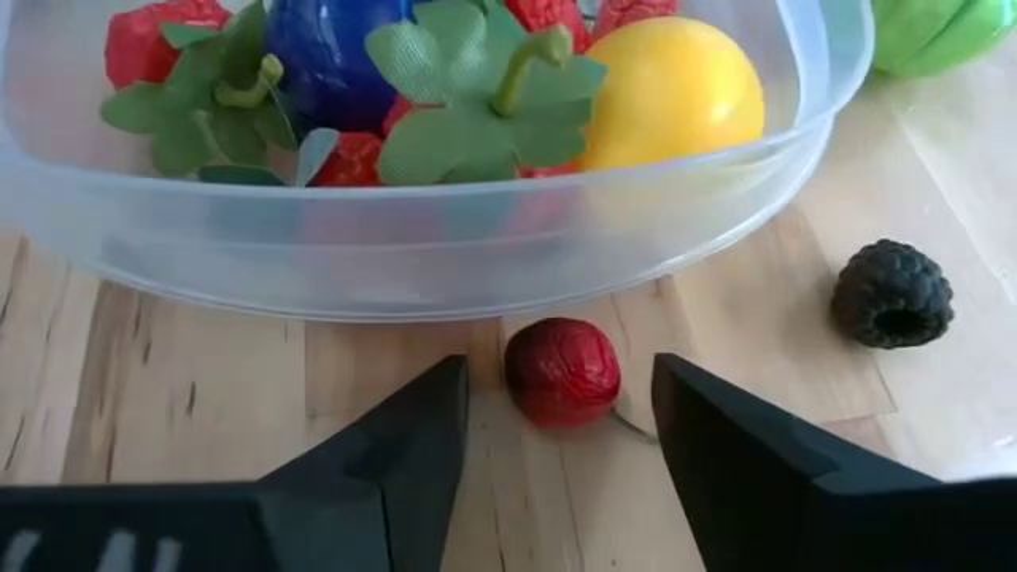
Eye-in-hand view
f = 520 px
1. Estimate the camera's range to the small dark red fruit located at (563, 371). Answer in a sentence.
The depth of the small dark red fruit located at (563, 371) is 10 cm.
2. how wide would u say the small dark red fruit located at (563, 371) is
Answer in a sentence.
The small dark red fruit located at (563, 371) measures 2 cm across.
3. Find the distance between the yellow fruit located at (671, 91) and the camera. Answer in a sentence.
The yellow fruit located at (671, 91) appears at a camera distance of 9 cm.
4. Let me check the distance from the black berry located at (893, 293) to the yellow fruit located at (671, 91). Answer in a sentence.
The distance separating the black berry located at (893, 293) and the yellow fruit located at (671, 91) is roughly 7 cm.
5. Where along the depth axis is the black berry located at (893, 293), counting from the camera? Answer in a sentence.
From the lens, the black berry located at (893, 293) is about 11 cm away.
